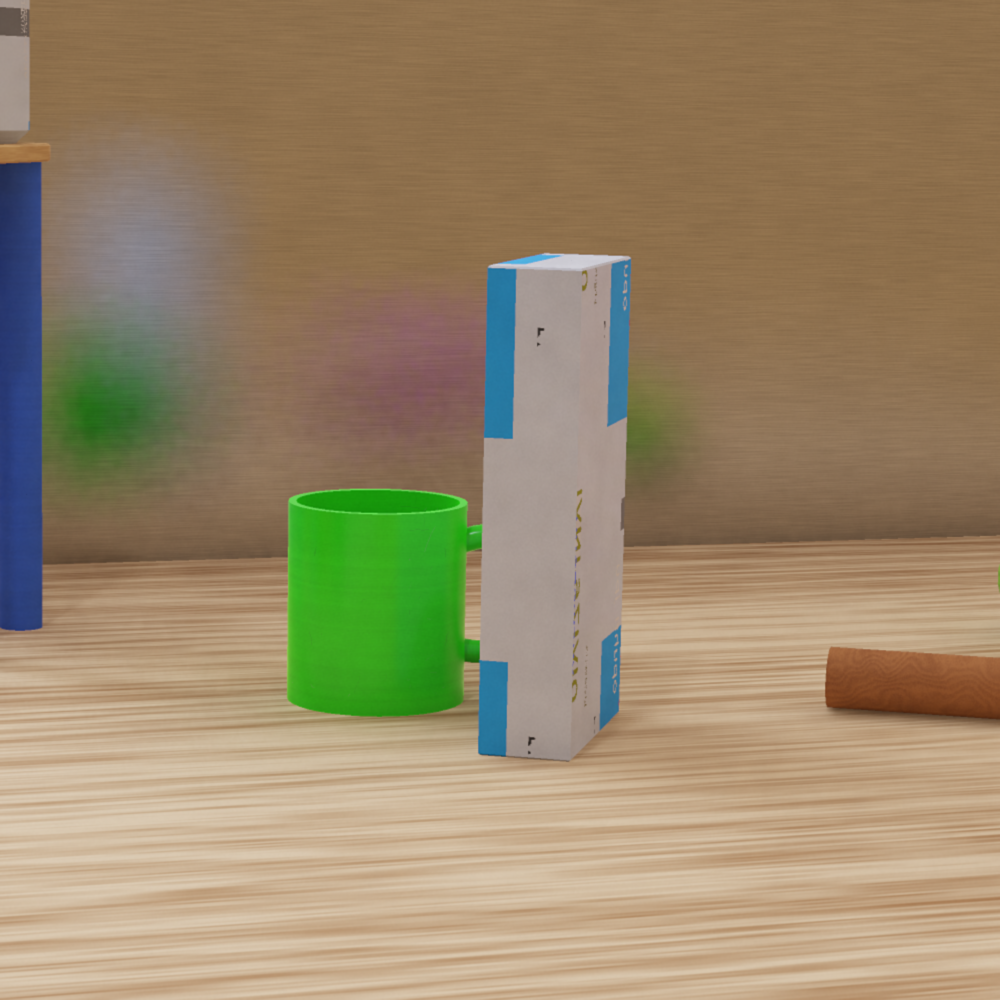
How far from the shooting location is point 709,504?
1.597 meters

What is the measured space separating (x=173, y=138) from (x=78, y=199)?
59 mm

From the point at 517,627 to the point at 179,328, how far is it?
0.478 metres

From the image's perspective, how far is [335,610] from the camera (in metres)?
1.139

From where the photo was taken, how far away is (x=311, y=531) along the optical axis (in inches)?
44.95

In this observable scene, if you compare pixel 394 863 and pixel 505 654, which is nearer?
pixel 394 863

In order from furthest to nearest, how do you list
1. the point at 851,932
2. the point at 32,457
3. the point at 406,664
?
1. the point at 32,457
2. the point at 406,664
3. the point at 851,932

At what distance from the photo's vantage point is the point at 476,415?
5.079ft

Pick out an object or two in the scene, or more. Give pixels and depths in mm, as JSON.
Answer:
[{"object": "mug", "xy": [378, 601], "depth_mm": 1135}]

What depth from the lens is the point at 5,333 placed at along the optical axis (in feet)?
4.227

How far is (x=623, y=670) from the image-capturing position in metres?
1.244

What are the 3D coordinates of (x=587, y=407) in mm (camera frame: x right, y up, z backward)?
(33, 35, -1066)

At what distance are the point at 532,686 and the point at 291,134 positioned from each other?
1.686ft

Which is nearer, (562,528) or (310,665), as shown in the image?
(562,528)

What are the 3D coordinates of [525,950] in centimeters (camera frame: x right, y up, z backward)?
(0.7, -13.2, -83.4)

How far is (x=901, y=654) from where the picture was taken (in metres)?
1.161

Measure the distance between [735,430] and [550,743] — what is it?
1.811 ft

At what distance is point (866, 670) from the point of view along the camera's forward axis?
3.799ft
